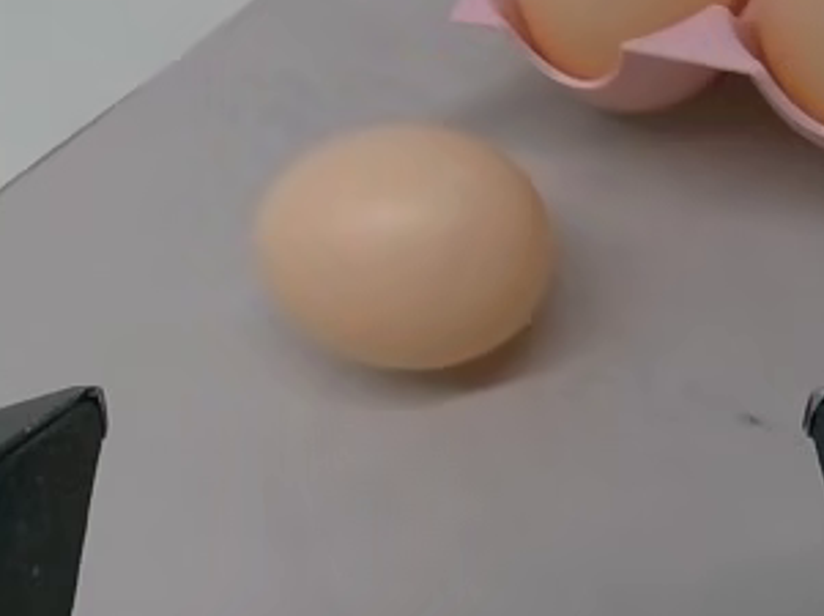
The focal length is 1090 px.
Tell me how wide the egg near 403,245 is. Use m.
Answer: 0.05 m
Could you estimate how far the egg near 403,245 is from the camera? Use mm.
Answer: 160 mm
